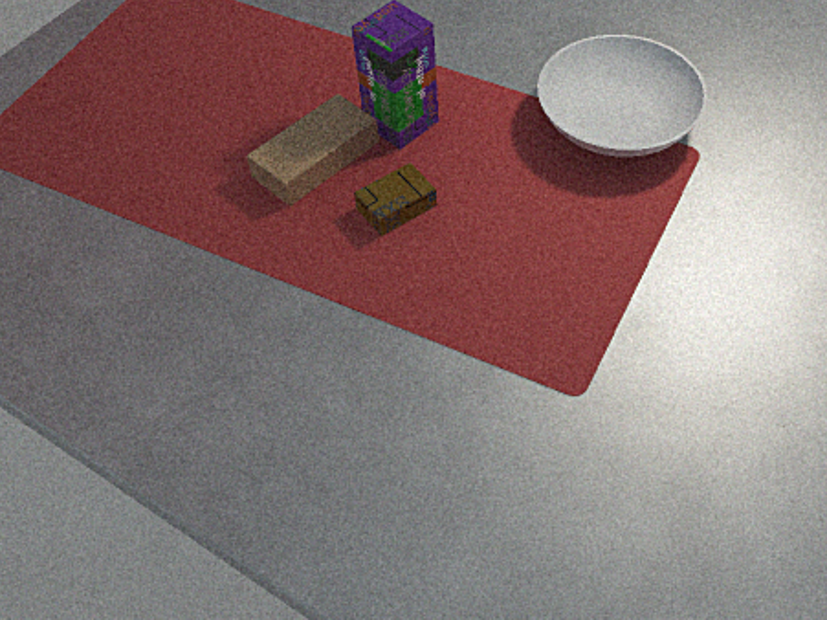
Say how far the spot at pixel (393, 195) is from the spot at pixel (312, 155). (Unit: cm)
8.2

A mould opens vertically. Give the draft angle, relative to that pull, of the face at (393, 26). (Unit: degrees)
90

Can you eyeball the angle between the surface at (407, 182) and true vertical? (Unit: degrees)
90

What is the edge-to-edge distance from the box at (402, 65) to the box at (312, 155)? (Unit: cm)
0.5

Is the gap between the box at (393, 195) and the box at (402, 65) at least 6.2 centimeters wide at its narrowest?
No

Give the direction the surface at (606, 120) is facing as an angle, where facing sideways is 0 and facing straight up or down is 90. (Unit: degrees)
90

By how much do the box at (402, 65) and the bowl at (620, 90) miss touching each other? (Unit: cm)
8.9

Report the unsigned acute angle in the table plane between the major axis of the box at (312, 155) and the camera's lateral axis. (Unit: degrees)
45

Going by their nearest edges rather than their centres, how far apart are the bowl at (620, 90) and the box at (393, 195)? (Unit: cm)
11.9

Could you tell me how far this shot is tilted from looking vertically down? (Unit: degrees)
36

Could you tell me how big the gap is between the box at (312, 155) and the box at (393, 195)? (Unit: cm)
4.4

